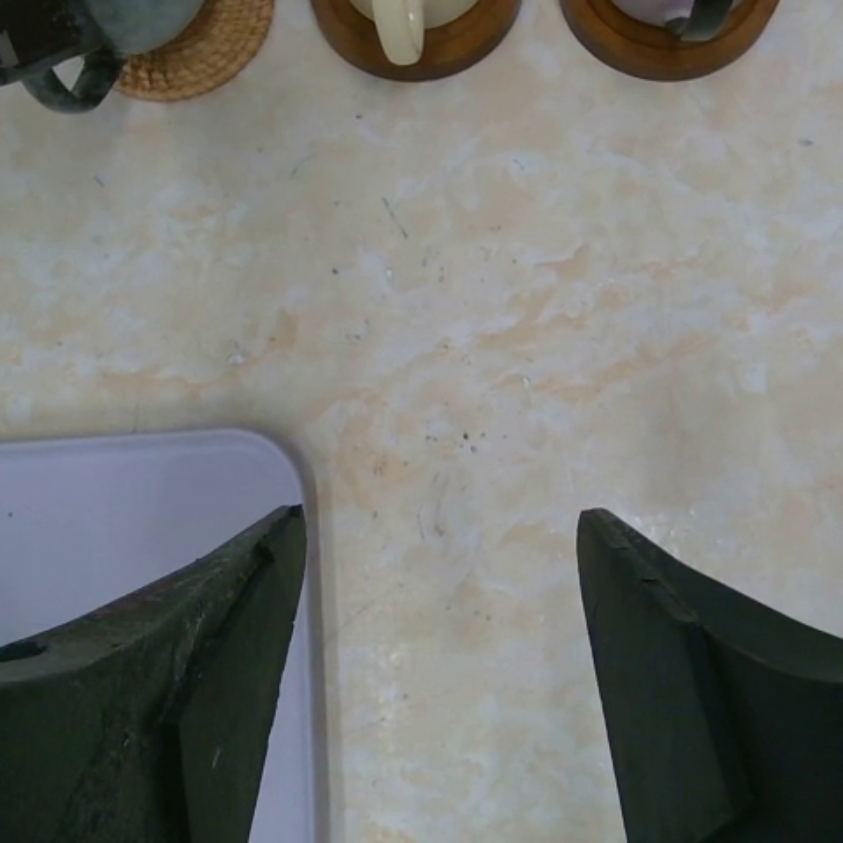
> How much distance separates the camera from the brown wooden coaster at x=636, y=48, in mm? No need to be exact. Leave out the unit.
330
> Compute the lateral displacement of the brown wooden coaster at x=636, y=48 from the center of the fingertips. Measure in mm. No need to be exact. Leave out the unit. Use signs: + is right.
+91
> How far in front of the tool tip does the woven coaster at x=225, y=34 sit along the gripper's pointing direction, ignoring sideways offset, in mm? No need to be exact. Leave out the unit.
296
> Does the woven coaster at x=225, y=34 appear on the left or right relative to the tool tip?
left
